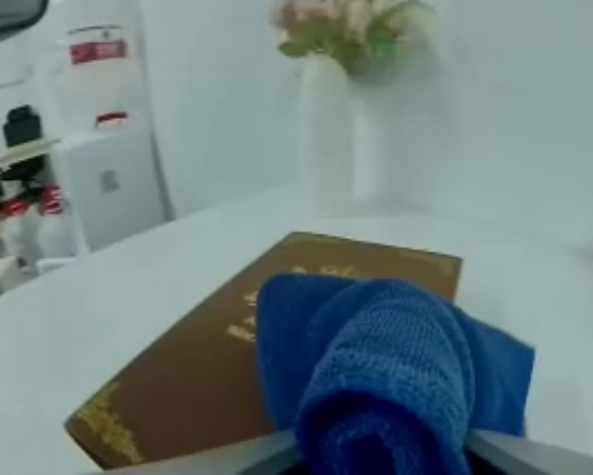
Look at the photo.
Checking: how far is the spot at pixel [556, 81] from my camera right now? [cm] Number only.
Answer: 27.8
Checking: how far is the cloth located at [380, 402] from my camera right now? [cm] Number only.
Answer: 7.5
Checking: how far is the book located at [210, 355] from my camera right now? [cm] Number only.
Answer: 17.5
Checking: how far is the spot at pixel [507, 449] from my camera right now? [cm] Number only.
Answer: 6.7
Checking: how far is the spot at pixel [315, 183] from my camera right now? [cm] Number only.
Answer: 44.4
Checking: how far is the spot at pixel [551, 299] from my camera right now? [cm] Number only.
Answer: 24.3
